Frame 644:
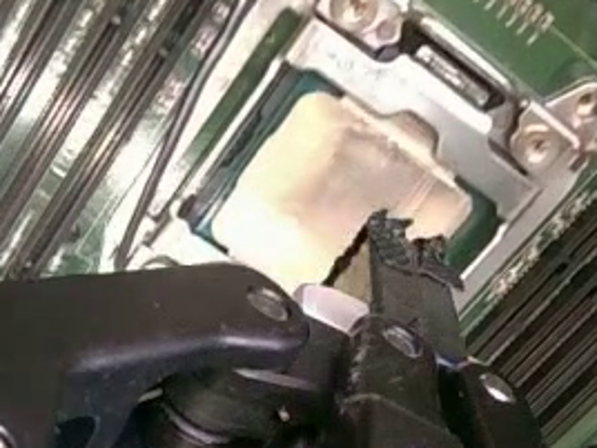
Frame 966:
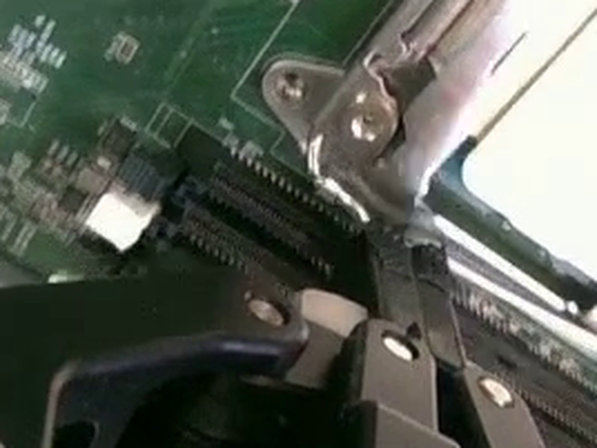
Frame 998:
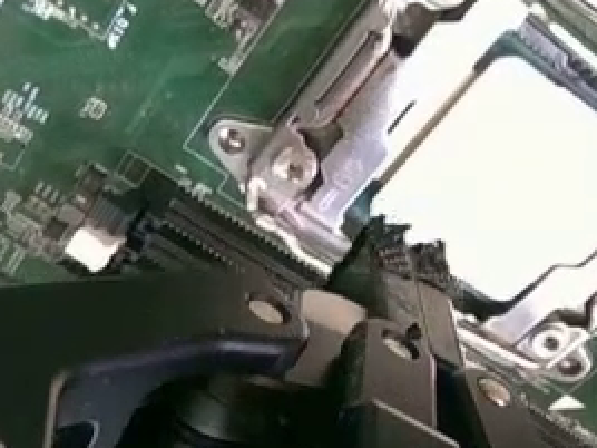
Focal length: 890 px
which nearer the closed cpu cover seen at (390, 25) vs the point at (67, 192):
The closed cpu cover seen at (390, 25)
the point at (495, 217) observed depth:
18 centimeters
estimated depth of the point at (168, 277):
11 centimeters
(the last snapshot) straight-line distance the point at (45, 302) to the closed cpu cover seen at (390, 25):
9 centimeters
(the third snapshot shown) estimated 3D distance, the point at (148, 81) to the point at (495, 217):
7 centimeters
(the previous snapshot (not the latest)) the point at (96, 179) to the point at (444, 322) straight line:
7 centimeters
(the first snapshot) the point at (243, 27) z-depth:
17 centimeters
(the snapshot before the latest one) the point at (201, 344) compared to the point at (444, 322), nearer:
The point at (201, 344)
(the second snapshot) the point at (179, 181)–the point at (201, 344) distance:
5 centimeters
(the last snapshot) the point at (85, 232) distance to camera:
18 centimeters
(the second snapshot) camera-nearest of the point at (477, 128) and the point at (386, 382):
The point at (386, 382)
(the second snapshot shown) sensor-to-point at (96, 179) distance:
16 centimeters
